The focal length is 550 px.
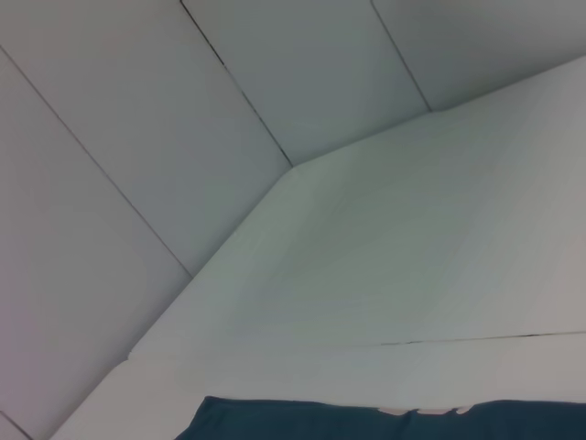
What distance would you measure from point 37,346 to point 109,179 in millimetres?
310

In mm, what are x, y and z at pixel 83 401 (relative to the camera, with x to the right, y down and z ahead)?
(-342, 284, 893)

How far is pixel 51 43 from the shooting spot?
3.193 feet

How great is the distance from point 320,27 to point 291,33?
6.9 centimetres

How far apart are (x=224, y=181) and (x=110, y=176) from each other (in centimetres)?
25.1

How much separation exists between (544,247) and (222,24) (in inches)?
33.36

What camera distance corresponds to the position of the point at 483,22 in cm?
87.3

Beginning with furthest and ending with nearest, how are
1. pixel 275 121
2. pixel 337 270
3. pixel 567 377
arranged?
pixel 275 121
pixel 337 270
pixel 567 377

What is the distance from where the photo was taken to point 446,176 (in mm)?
770

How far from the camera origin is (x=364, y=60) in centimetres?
102.5

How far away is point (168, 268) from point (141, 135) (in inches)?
10.24

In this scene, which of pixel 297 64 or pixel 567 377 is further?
pixel 297 64

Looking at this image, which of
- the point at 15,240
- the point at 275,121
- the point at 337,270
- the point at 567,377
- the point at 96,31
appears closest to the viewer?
the point at 567,377

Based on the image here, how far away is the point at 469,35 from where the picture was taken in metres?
0.897

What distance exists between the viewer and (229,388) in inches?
25.77

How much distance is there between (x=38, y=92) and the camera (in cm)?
95.0

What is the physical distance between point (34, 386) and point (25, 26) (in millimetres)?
594

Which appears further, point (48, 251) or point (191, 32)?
point (191, 32)

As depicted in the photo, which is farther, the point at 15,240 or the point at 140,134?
the point at 140,134

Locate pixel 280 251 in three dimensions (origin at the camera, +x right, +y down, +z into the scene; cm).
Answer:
(-2.9, 4.8, 91.3)

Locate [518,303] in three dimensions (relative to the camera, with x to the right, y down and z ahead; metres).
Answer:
(0.189, 0.069, 0.479)

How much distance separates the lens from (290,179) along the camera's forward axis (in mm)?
1236

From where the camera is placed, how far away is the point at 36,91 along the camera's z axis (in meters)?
0.947
